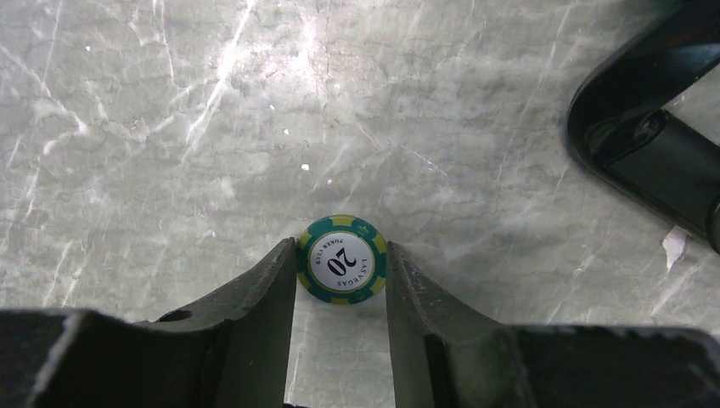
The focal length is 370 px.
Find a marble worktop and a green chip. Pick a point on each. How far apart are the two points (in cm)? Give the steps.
Marble worktop: pixel (170, 128), depth: about 14.6 cm
Green chip: pixel (341, 258), depth: about 14.8 cm
Offset in the image plane: about 8.6 cm
Depth offset = 14.8 - 14.6 = 0.2 cm
Distance = sqrt(offset in the image plane^2 + depth offset^2) = sqrt(8.6^2 + 0.2^2) = 8.6 cm
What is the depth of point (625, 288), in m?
0.149
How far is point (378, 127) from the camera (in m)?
0.140
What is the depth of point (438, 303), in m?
0.084
